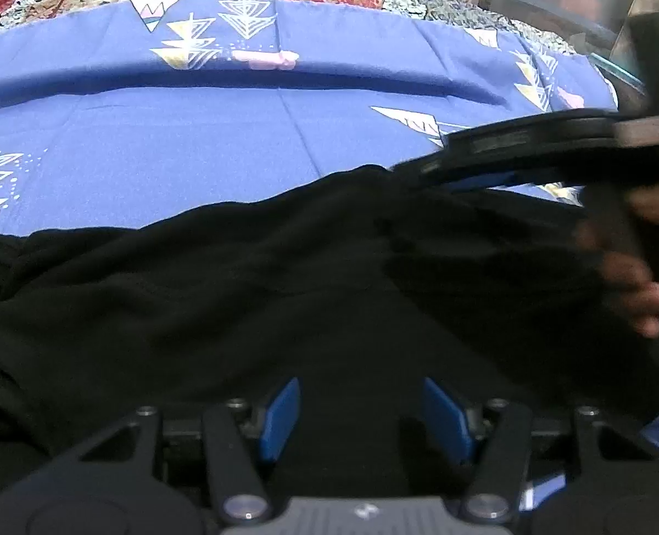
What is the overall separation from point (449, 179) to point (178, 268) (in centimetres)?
14.6

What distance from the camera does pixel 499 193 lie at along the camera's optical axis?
1.054ft

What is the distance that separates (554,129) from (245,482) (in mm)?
174

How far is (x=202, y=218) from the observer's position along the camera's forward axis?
0.232 metres

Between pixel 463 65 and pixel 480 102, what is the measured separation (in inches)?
2.74

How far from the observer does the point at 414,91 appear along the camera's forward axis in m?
0.555

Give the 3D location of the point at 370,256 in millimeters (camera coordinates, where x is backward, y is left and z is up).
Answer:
(-244, -25, 7)

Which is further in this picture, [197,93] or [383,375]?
[197,93]

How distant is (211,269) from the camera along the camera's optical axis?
213 mm

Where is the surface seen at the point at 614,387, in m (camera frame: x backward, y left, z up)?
(-0.198, -0.173, -0.072)

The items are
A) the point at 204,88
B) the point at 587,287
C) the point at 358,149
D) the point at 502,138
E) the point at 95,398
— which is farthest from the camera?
the point at 204,88

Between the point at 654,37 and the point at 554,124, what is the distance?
6.8 centimetres

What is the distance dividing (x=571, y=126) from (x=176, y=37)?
1.658 ft

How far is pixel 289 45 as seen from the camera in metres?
0.495

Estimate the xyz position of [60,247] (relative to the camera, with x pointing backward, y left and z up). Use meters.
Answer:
(-0.187, 0.146, 0.013)

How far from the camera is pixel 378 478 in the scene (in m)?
0.150

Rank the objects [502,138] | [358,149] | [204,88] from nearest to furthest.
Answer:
[502,138], [358,149], [204,88]

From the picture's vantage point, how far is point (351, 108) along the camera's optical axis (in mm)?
471

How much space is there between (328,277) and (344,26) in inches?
19.28

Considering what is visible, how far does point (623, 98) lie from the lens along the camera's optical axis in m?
0.698

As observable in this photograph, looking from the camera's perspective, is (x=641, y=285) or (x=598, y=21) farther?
(x=598, y=21)

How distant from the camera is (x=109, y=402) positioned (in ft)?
0.488

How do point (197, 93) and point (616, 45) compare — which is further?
point (616, 45)
